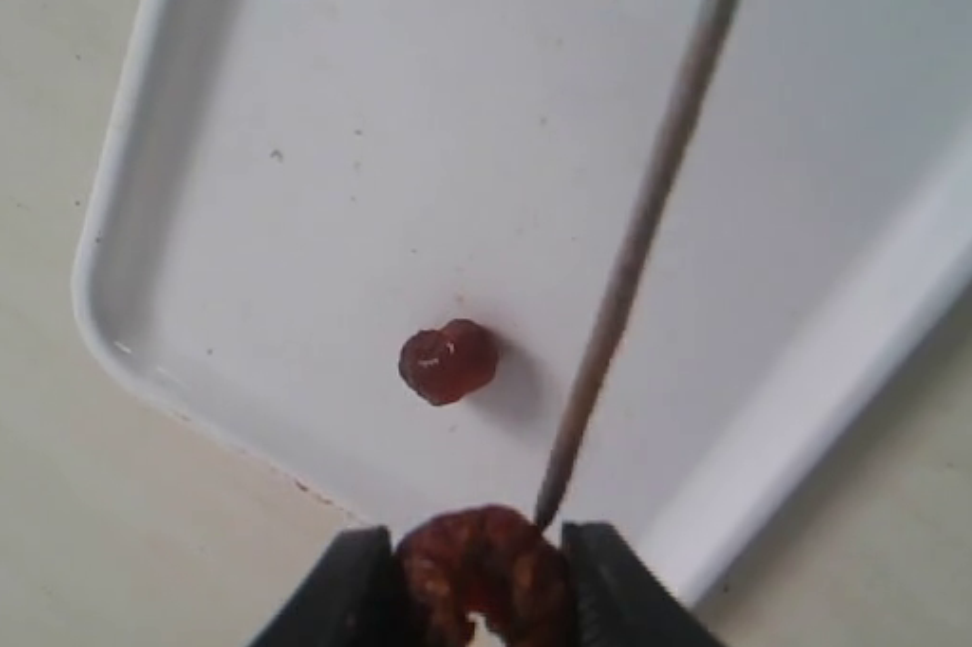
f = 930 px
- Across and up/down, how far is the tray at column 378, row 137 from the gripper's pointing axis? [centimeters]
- You'd move 2.2 cm left and 4.0 cm up.
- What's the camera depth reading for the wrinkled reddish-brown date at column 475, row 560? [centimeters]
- The depth is 11.0 cm.
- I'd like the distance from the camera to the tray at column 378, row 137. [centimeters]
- The tray at column 378, row 137 sits about 22.9 cm away.
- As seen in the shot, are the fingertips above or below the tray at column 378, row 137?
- In the shot, the fingertips are below the tray at column 378, row 137.
